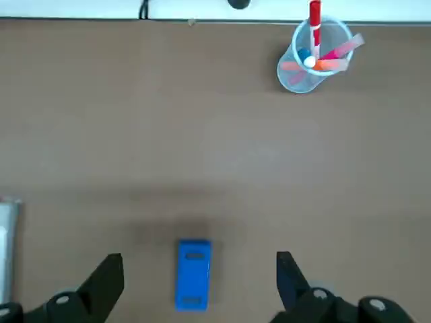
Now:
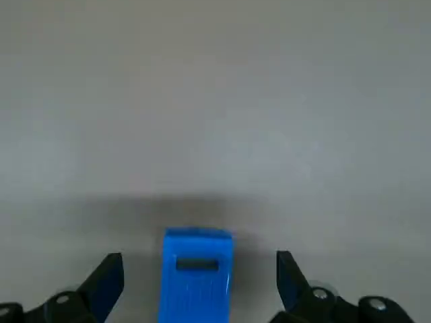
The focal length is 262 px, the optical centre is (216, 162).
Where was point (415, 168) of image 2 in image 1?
[297, 210]
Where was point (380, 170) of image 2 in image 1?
[281, 211]
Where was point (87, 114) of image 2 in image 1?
[137, 183]
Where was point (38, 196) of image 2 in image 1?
[114, 224]
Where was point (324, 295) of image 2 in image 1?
on the gripper
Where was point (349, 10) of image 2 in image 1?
[269, 130]
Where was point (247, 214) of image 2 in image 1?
[217, 233]
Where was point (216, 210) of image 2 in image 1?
[203, 231]
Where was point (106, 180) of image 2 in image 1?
[148, 217]
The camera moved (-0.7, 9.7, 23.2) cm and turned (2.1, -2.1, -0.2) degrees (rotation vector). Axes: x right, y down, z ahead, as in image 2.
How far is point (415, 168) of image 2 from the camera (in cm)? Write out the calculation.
In image 1: (297, 210)
Lens distortion: small
Corrected for the turn = (297, 210) rotated by (-2.1, 2.1, 0.2) degrees = (308, 221)
Shift in x = 308 − 415 = -107 px
Pixels from centre = 308 − 216 = 92 px
Depth = (focal length × move right − pixels from centre × move ahead) / shift = (262 × (-0.7) − 92 × 23.2) / (-107) = (-183.4 − 2134.4) / (-107) = -2317.8 / (-107) = 21.7 cm
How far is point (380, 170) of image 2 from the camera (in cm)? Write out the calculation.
In image 1: (281, 211)
Lens distortion: small
Corrected for the turn = (281, 211) rotated by (-2.1, 2.1, 0.2) degrees = (292, 222)
Shift in x = 292 − 380 = -88 px
Pixels from centre = 292 − 216 = 76 px
Depth = (focal length × move right − pixels from centre × move ahead) / shift = (262 × (-0.7) − 76 × 23.2) / (-88) = (-183.4 − 1763.2) / (-88) = -1946.6 / (-88) = 22.1 cm
